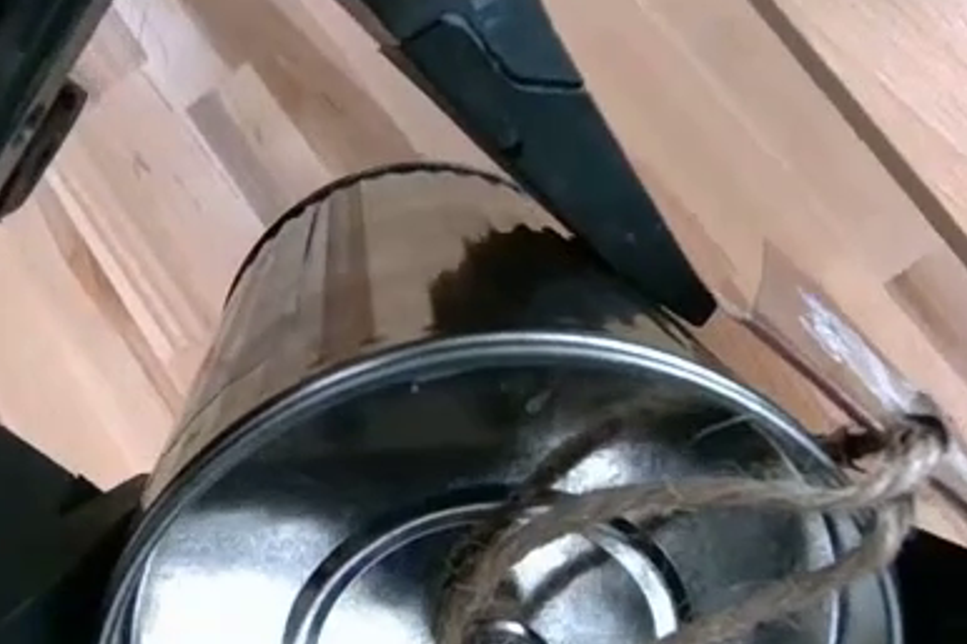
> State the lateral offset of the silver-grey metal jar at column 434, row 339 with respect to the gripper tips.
0.7 cm left.
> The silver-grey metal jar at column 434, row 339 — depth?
7.0 cm.
